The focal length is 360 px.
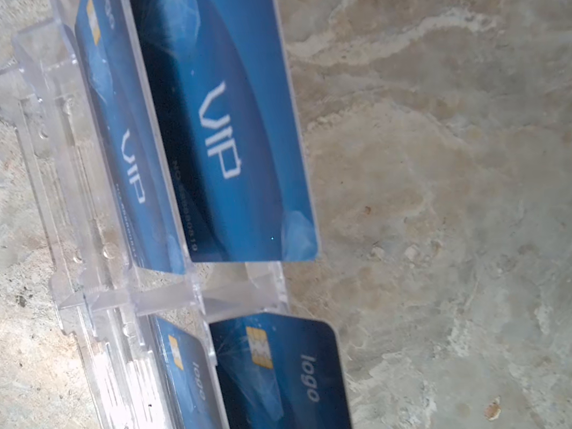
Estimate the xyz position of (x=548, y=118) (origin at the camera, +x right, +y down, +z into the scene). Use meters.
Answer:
(0.117, -0.040, 0.212)

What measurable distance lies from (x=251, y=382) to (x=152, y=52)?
9.6cm

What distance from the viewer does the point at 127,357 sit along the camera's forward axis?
0.592 feet

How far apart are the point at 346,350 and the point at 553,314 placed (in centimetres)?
10.4

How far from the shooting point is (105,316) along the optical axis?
6.99 inches

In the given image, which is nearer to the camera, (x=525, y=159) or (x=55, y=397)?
(x=55, y=397)

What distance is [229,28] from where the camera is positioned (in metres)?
0.084

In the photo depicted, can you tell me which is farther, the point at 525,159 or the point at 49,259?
the point at 525,159

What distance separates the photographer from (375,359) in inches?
8.04

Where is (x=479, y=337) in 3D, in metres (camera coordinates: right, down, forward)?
(0.097, 0.062, 0.213)

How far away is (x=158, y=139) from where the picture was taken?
0.092m

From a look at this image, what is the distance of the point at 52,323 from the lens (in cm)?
17.2

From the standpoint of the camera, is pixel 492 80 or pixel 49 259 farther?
pixel 492 80

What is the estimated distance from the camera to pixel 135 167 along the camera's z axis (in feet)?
0.356

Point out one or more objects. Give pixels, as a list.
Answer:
- clear acrylic tiered stand (57, 148)

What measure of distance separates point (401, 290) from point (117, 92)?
0.538 feet

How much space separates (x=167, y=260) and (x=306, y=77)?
12.2 centimetres

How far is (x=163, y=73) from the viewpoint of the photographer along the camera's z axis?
102mm
